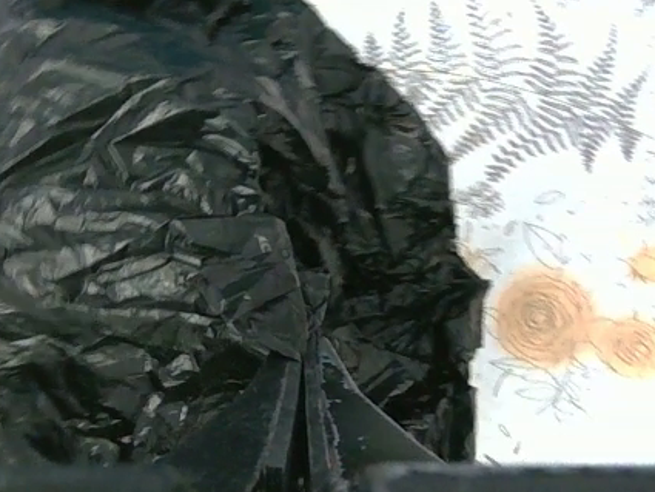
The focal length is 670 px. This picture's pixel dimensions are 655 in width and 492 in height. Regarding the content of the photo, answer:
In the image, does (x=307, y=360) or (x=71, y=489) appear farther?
(x=307, y=360)

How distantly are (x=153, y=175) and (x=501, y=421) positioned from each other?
8.51 inches

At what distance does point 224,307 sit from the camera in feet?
0.453

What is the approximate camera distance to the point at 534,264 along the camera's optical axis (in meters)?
0.313

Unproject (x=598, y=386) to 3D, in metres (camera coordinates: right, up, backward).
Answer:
(0.121, -0.063, -0.298)

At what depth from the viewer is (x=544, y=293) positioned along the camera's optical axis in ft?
1.015

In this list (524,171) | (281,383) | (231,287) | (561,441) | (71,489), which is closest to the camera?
(71,489)

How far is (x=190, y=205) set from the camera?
0.143m

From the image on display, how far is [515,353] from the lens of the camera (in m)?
0.305

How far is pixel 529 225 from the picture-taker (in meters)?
0.317

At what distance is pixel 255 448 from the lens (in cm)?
8.3

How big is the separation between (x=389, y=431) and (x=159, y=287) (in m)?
0.070

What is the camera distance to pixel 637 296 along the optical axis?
0.304 meters

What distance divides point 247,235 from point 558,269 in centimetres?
21.1

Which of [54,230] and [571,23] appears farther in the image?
[571,23]

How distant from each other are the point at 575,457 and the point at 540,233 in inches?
4.01

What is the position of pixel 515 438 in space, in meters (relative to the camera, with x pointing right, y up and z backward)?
(0.084, -0.086, -0.298)

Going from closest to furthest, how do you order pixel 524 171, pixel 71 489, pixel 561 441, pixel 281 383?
pixel 71 489, pixel 281 383, pixel 561 441, pixel 524 171

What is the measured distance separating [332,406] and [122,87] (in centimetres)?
8.8

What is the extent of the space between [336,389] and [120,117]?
7.9 centimetres

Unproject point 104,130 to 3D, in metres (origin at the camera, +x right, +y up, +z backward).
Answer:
(-0.049, 0.025, -0.145)

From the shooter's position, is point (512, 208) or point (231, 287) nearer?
point (231, 287)

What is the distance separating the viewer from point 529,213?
12.52 inches
